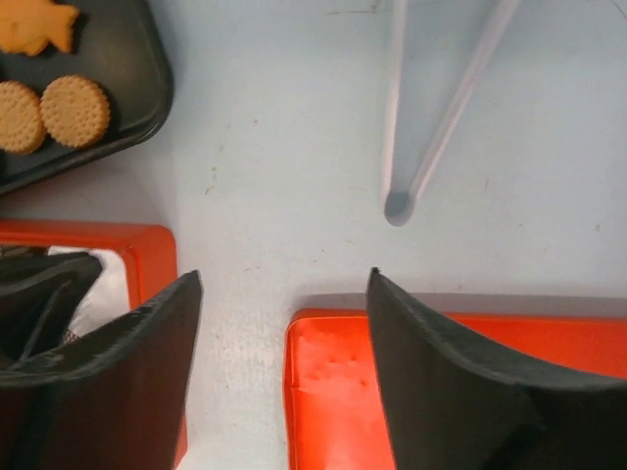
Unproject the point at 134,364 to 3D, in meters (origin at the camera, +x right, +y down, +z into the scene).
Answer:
(-0.036, 0.026, 0.083)

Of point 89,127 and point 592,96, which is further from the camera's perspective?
point 89,127

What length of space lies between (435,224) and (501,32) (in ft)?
0.38

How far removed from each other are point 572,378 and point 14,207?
367mm

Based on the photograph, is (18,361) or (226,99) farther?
(226,99)

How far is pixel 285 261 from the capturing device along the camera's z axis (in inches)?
11.44

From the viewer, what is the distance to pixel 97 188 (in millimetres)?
297

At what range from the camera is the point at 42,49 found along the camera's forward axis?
0.898 ft

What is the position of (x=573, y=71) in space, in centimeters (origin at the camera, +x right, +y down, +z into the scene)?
(14.6, -9.2, 24.5)

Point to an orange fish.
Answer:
[30, 23]

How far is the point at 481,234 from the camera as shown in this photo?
10.64 inches

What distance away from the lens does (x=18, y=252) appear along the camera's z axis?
0.29m

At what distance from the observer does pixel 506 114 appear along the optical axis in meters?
0.25

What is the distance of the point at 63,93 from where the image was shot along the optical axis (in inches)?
10.73

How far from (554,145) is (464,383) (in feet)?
0.75

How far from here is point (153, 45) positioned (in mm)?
257

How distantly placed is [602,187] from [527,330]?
9.6cm

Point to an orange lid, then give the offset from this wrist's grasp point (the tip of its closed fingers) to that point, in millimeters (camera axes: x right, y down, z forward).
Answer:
[554, 343], offset (164, 52, 127)

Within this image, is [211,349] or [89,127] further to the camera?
[211,349]
